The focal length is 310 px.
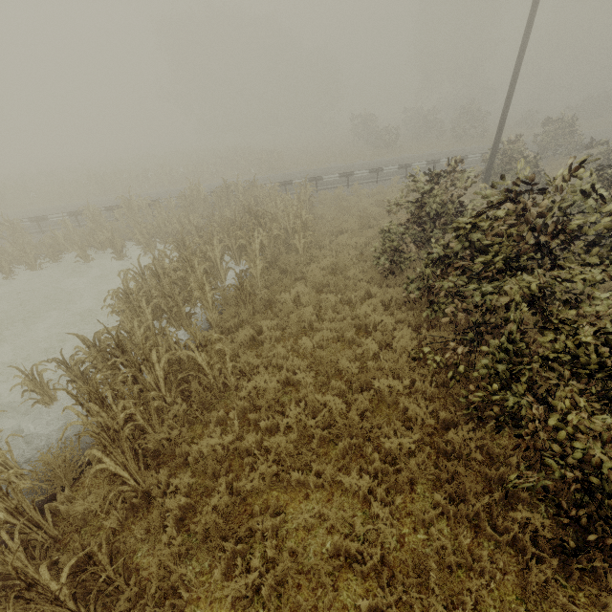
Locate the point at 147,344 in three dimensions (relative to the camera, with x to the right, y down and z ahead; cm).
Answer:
(-287, 70, 554)

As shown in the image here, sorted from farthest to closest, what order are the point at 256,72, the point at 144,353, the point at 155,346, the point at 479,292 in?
the point at 256,72
the point at 155,346
the point at 144,353
the point at 479,292

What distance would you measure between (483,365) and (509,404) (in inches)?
30.2

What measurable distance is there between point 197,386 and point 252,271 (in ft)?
14.1

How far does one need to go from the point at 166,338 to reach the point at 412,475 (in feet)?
18.0

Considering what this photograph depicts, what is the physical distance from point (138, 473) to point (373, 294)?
6773mm

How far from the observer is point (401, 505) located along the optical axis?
440cm

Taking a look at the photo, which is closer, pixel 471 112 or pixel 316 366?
pixel 316 366

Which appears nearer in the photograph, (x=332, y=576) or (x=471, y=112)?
(x=332, y=576)

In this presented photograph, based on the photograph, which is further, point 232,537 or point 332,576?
point 232,537

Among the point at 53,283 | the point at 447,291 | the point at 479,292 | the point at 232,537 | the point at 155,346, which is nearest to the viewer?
the point at 232,537

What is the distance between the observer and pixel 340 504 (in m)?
4.45

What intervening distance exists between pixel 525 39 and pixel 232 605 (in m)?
18.6

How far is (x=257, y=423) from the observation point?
541 cm

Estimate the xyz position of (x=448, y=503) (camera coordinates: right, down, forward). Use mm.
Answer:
(1934, 2690, 4168)

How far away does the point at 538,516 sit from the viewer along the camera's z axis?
12.4ft

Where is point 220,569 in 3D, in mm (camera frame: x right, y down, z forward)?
(-1054, 3245, 3770)

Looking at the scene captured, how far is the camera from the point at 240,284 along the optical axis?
26.0 ft

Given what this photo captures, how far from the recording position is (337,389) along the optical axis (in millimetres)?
6027

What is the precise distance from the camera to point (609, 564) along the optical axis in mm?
3613

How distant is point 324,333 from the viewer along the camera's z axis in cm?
725
